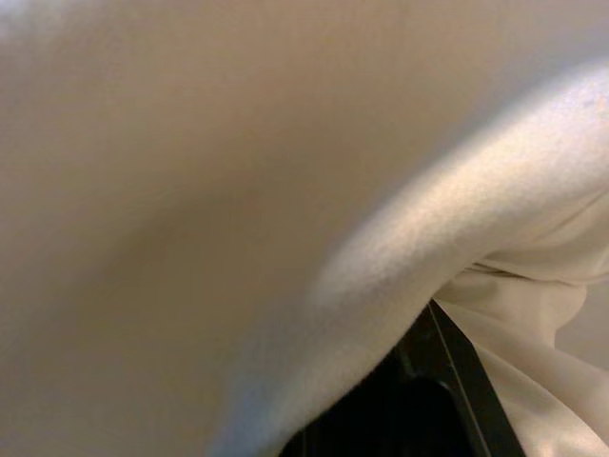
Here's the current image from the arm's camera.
In this image, the depth of point <440, 324> is roughly 2.7 in.
The distance between the lens and point <444, 329> is 2.7 in.
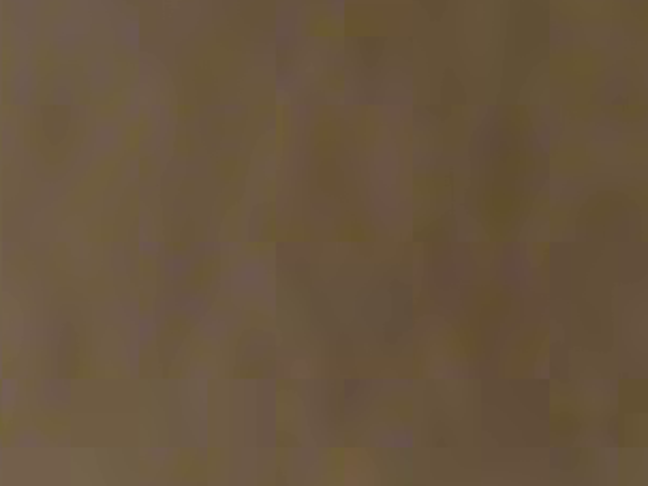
In this image, the depth of point <242, 251> is roughly 2.0 in.
The distance between the lens and point <270, 37> is 1.9 in.
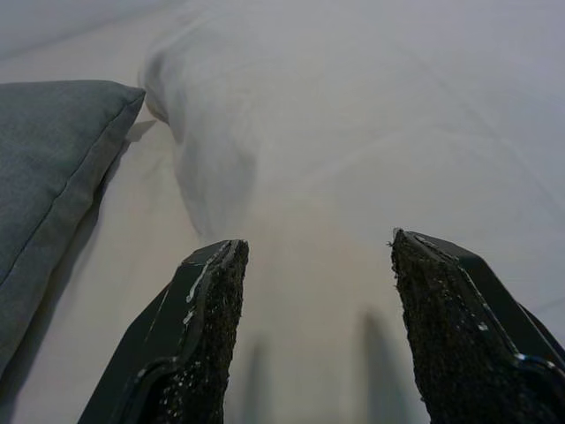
In this image, the depth of point <302, 226> is roughly 7.0 in.
The distance between the lens and point <312, 343> is 6.1 in.
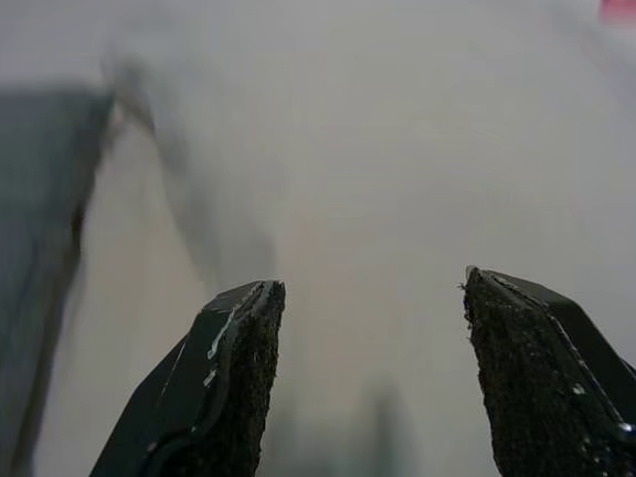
In this image, the depth of point <197, 56> is roughly 13.8 in.
The distance between the lens and point <145, 145> is 19.3 in.
